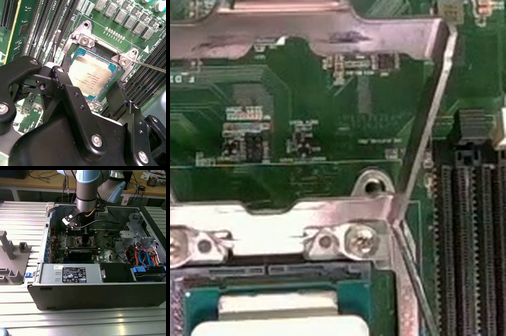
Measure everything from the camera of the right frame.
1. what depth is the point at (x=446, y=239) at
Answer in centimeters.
16.8
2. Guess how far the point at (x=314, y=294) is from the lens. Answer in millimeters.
160
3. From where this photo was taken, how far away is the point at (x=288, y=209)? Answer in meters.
0.157
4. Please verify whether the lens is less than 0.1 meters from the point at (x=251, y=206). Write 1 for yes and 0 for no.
0
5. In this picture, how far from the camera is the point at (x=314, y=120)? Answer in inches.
6.4
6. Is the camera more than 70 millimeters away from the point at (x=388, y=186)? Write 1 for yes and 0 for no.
1
